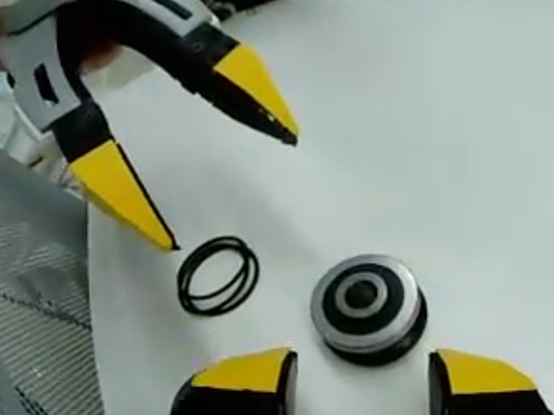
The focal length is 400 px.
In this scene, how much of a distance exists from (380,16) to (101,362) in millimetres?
396

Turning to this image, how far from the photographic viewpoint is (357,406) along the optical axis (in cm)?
13.5

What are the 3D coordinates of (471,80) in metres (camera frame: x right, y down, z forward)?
(0.133, -0.087, 0.244)

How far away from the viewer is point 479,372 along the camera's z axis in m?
0.082

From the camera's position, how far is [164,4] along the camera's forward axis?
16.6cm

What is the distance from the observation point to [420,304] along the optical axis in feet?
0.451

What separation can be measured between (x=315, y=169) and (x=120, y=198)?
12.9 centimetres

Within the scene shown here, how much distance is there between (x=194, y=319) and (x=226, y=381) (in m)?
0.103

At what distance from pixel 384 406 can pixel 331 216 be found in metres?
0.103

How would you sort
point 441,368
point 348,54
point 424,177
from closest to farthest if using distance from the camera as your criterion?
point 441,368, point 424,177, point 348,54

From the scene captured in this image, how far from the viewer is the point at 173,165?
0.304 metres

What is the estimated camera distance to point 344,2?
445mm

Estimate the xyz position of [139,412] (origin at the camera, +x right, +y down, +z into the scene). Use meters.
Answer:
(-0.069, 0.097, 0.165)

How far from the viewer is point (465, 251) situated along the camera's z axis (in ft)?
0.527

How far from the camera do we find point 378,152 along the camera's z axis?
0.227 m

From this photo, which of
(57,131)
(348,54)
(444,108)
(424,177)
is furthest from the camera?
(348,54)

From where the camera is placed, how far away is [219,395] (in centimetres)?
8.9

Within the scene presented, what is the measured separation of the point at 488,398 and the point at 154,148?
0.320 m

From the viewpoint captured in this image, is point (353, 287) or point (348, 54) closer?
point (353, 287)

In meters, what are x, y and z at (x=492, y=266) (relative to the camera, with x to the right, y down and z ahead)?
(0.088, 0.027, 0.150)

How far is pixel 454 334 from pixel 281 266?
0.089 metres

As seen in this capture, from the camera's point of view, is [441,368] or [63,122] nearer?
[441,368]

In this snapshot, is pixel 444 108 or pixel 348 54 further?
pixel 348 54
